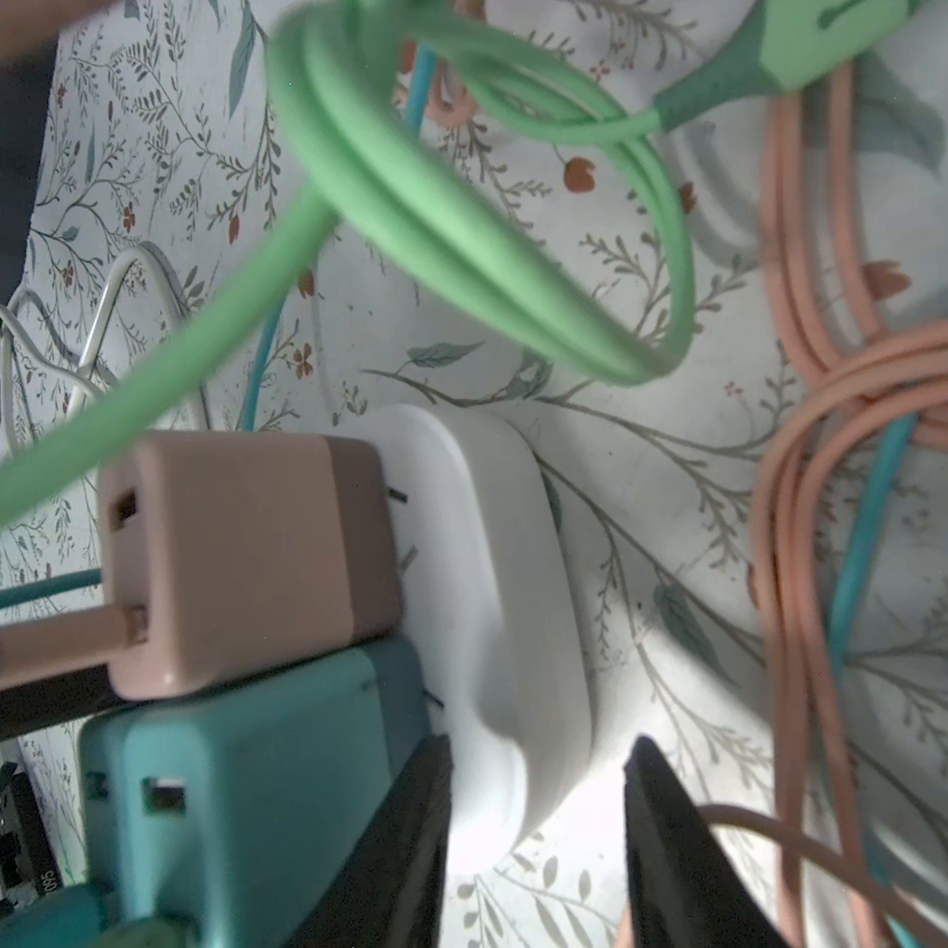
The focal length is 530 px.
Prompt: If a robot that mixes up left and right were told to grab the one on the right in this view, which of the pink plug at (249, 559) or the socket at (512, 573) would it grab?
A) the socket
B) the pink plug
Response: B

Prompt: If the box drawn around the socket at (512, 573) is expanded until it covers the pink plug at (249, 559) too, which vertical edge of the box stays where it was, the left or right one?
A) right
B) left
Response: A

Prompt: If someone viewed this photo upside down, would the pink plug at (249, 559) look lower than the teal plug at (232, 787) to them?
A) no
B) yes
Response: B

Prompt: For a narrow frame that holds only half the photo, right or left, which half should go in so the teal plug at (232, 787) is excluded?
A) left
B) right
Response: B

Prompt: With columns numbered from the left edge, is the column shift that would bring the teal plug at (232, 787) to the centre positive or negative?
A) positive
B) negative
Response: A

